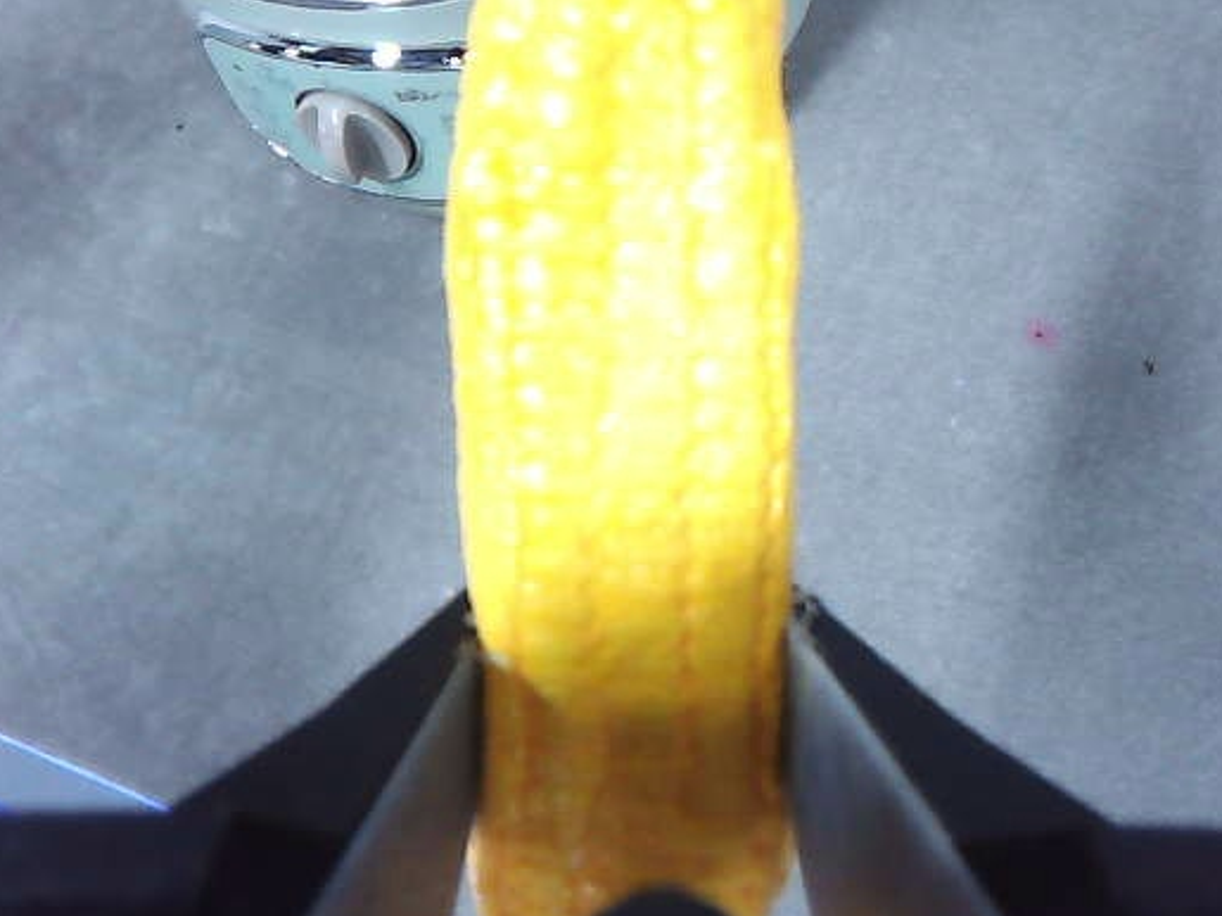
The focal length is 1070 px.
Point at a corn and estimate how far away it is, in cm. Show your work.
Location: (620, 236)
Edges: (459, 412), (791, 412)
Apparent size = 791 - 459 = 332 px
True size ~ 3.3 cm
Depth = focal length * true size / apparent size = 1070 * 3.3 / 332 = 10.6 cm
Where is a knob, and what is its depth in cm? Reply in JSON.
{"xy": [361, 141], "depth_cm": 35.0}
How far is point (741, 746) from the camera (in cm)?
11.2
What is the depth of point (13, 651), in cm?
40.0
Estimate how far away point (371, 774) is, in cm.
8.6
